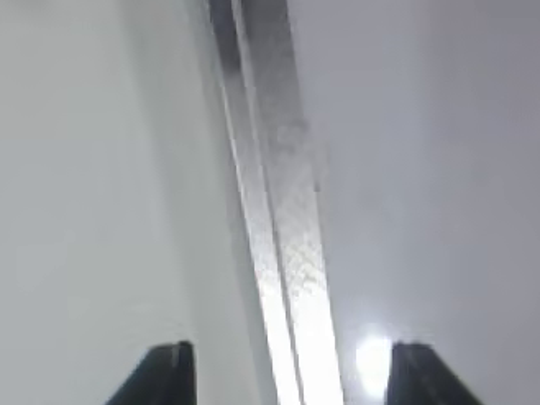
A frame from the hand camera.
Operator: What's the camera's distance to the surface at column 53, row 130?
Robot: Around 21.4cm.
Operator: Let me know the depth of the surface at column 91, row 346.
Robot: Around 24.3cm.
Operator: How far from the camera would you say the surface at column 35, row 68 is?
Robot: Around 20.6cm.
Operator: i need the depth for the surface at column 36, row 71
Robot: Around 20.6cm.
Operator: I'd like the distance from the camera to the surface at column 127, row 177.
Robot: Around 22.2cm.
